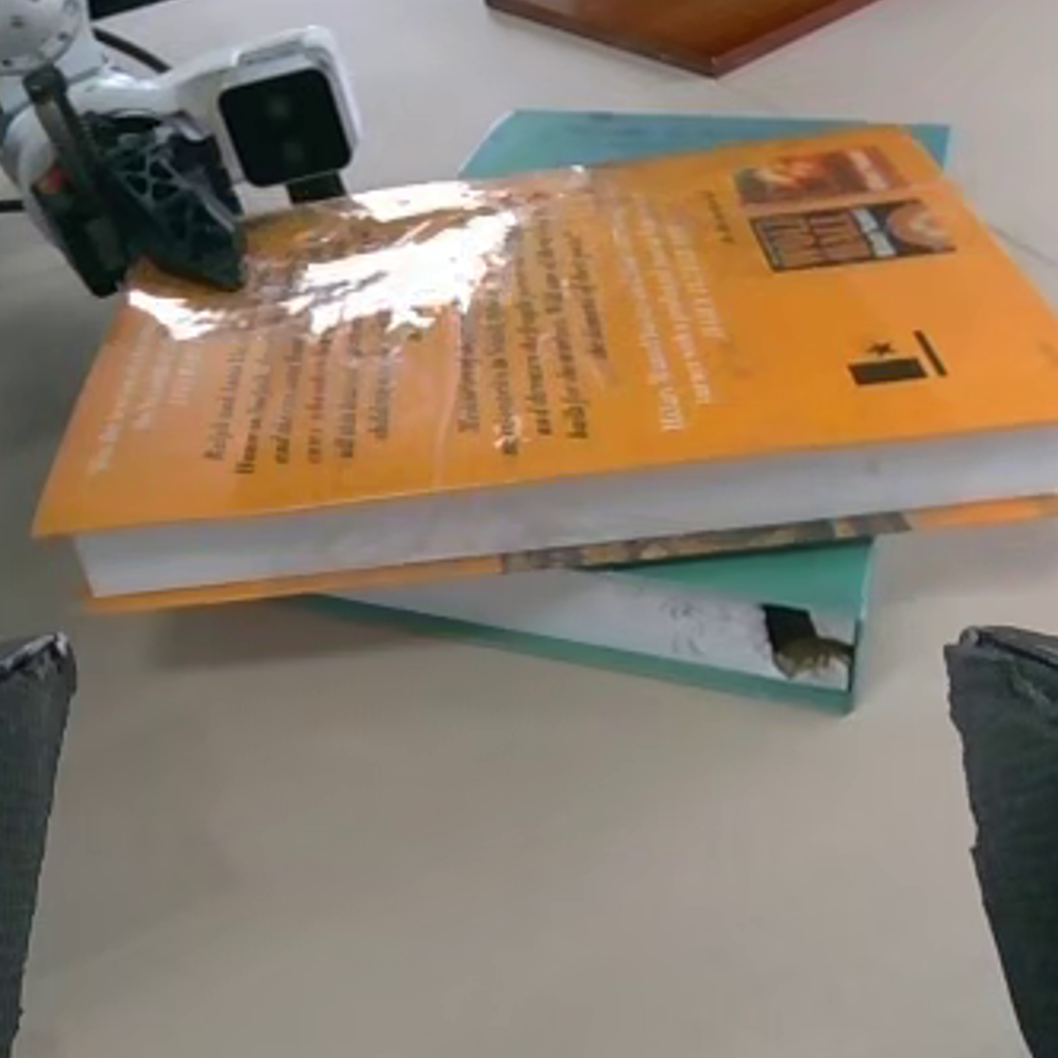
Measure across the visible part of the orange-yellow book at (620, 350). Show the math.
True size ≈ 24.5 cm
Endpoints: (74, 414), (1042, 302)
Size in pixels = √((1042 − 74)² + (414 − 302)²) = 974 px
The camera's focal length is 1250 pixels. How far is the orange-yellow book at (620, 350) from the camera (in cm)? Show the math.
Depth = focal length × true size ÷ size in pixels = 1250 × 24.5 ÷ 974 = 31.4 cm
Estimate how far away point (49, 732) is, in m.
0.10
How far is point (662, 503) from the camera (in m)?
0.29
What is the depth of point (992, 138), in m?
0.46
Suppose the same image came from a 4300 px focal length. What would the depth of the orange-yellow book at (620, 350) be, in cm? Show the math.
Depth = focal length × true size ÷ size in pixels = 4300 × 24.5 ÷ 974 = 108.2 cm
